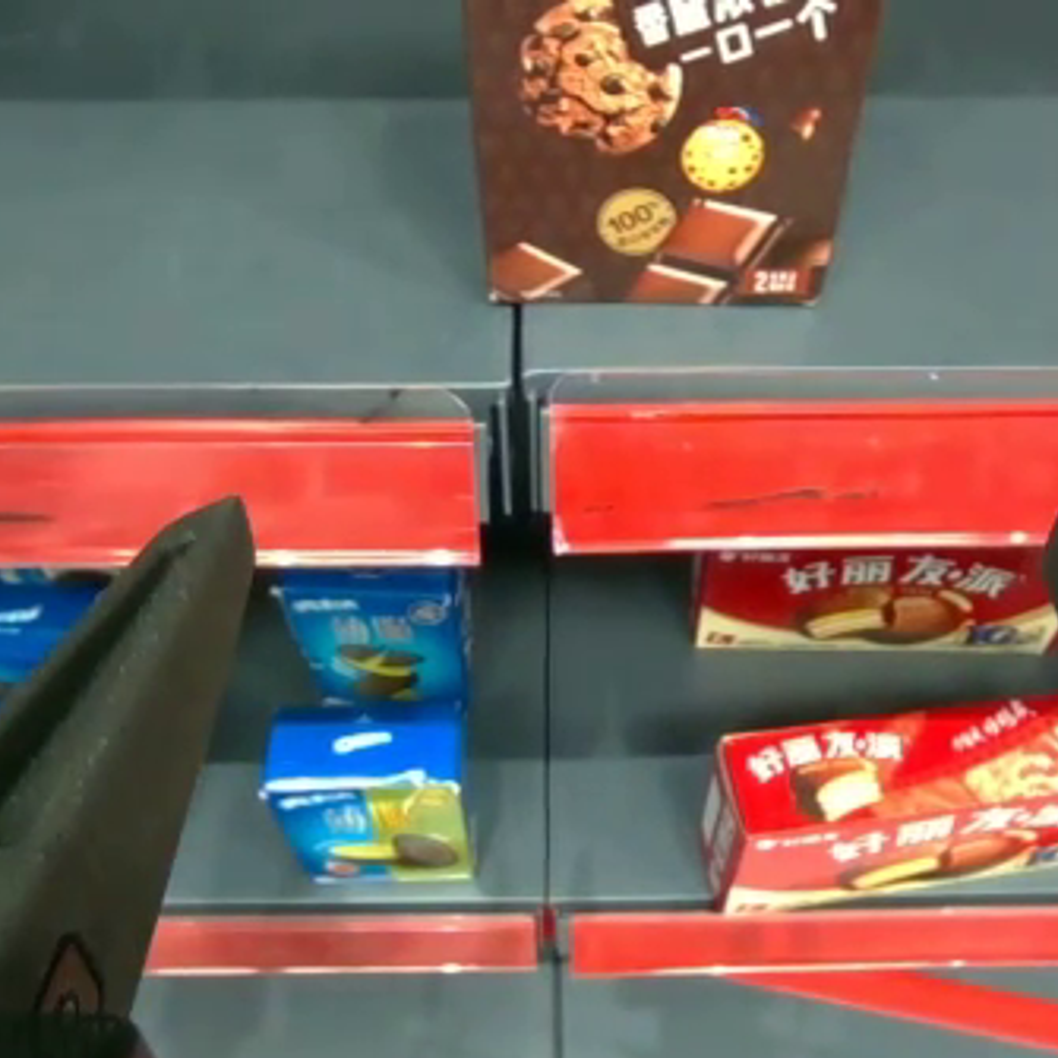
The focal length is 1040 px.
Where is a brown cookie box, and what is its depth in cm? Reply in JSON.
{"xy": [664, 143], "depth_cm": 25.7}
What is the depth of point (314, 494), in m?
0.283
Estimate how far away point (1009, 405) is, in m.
0.297
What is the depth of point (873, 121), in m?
0.358
